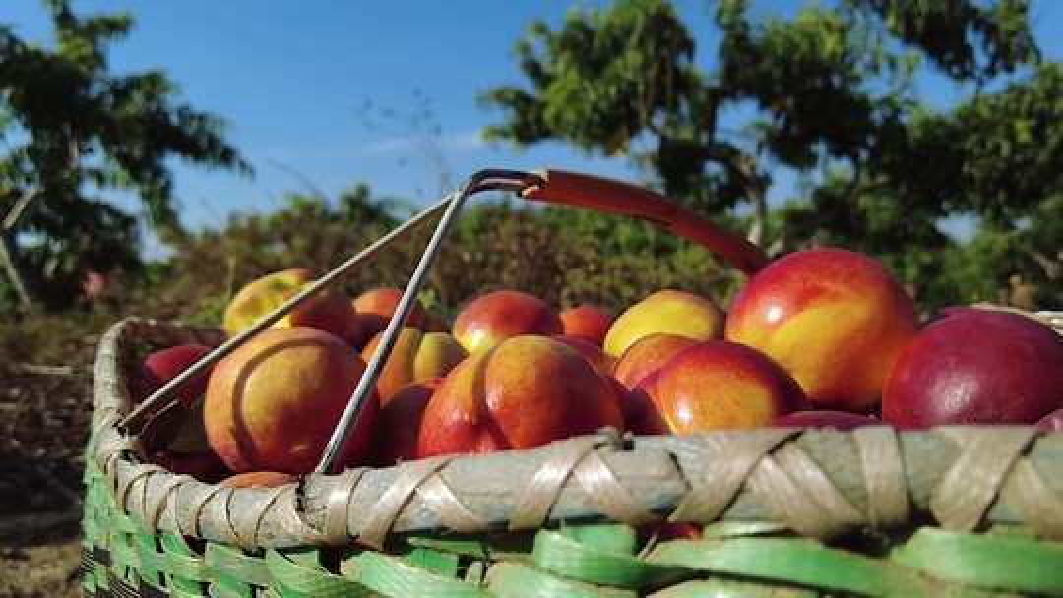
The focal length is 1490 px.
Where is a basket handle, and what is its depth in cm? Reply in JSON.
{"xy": [644, 211], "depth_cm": 68.2}
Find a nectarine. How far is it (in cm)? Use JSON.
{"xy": [516, 400], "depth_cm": 51.8}
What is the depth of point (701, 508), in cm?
39.0
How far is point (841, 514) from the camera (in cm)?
37.9
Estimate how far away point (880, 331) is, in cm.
60.0
